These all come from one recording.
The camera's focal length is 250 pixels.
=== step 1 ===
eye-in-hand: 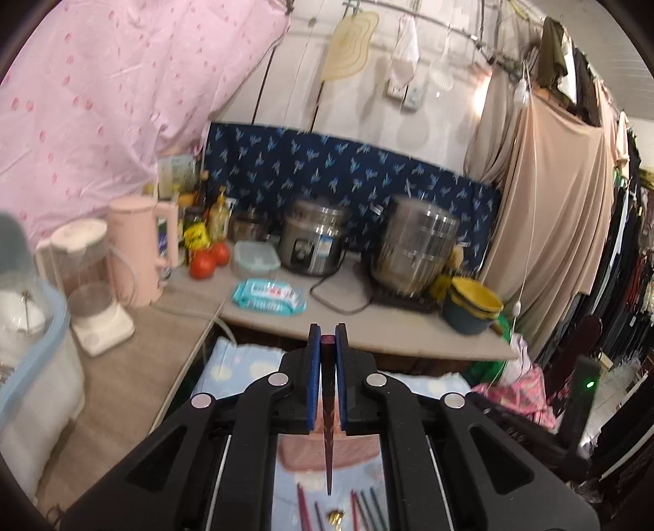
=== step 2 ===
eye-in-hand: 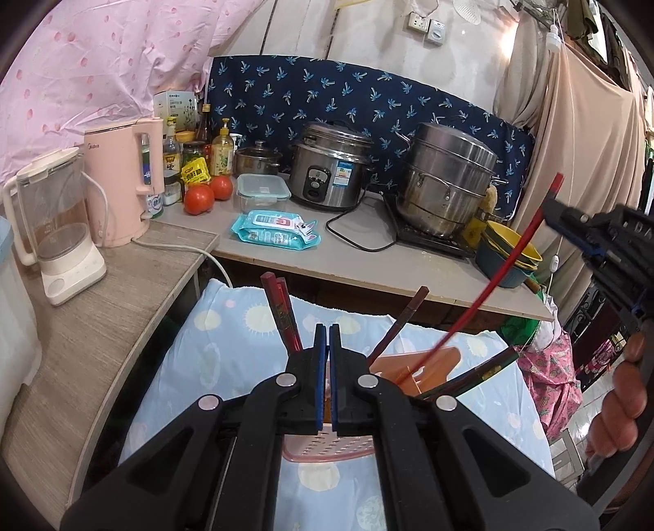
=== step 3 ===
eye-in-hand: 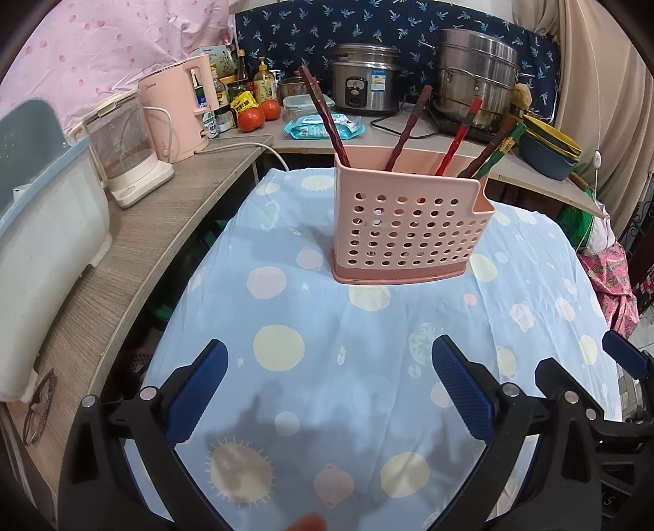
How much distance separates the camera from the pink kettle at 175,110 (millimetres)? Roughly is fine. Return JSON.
{"answer_mm": 404}
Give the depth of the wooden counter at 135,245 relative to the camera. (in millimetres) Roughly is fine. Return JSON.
{"answer_mm": 288}
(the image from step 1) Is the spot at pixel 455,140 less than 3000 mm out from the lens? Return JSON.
{"answer": true}
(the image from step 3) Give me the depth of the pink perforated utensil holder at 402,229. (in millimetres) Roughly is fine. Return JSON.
{"answer_mm": 238}
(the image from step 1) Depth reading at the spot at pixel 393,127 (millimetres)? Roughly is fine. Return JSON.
{"answer_mm": 1040}
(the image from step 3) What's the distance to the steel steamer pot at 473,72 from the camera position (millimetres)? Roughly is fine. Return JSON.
{"answer_mm": 455}
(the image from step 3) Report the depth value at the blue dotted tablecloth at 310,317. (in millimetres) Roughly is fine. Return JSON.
{"answer_mm": 264}
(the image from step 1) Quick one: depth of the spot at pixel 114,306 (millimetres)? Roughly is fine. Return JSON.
{"answer_mm": 390}
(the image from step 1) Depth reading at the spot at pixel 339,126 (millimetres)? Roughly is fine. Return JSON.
{"answer_mm": 1040}
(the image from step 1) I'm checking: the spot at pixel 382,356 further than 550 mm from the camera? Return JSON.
{"answer": true}
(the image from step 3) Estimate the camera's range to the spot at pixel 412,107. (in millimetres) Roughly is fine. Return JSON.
{"answer_mm": 885}
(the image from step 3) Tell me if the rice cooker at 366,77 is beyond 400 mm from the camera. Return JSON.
{"answer": true}
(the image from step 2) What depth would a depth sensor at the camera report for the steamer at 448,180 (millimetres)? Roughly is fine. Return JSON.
{"answer_mm": 600}
